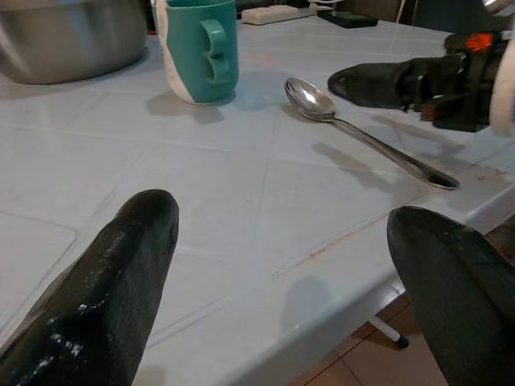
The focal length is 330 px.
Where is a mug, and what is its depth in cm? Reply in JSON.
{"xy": [197, 49], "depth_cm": 28.8}
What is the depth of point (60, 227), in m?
0.204
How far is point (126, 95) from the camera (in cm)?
38.3
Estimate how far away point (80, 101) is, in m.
0.375
